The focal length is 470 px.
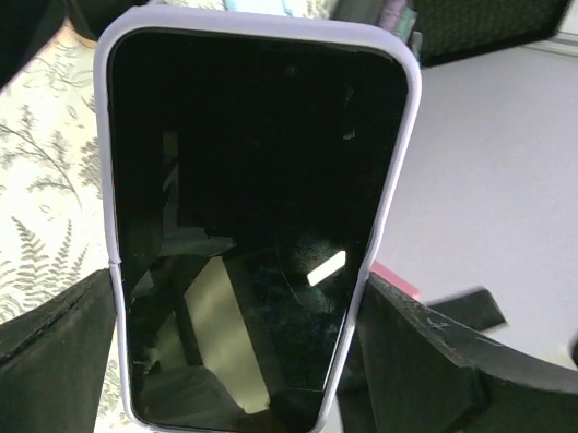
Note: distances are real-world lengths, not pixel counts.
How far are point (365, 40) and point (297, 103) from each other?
19mm

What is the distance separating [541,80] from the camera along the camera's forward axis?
2.759 feet

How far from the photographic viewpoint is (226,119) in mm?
109

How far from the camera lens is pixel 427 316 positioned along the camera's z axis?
10.4 cm

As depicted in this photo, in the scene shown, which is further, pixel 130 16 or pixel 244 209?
pixel 244 209

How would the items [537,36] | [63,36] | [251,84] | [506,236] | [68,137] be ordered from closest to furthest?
1. [251,84]
2. [63,36]
3. [68,137]
4. [537,36]
5. [506,236]

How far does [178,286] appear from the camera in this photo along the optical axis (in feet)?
0.45

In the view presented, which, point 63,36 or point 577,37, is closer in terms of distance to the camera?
point 63,36

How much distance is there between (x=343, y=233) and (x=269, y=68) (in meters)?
0.05

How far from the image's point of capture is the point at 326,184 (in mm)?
119

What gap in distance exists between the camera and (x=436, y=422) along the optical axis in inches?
3.43

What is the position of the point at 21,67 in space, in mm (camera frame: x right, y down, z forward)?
(-129, -72, 215)

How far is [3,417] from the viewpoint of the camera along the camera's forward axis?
0.229 ft

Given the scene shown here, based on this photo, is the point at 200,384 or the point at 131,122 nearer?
the point at 131,122

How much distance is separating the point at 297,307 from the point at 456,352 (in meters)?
0.06

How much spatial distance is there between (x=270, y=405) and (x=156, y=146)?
98 millimetres

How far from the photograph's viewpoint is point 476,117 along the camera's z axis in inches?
34.12

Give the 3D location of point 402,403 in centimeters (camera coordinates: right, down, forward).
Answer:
(2.5, 4.1, 10.5)

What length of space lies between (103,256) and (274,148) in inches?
10.08

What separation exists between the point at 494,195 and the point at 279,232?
802 mm

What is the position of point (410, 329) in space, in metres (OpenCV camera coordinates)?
(0.025, 0.024, 0.100)

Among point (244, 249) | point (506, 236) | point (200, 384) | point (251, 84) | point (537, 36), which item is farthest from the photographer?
point (506, 236)

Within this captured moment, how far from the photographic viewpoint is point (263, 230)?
0.416 ft
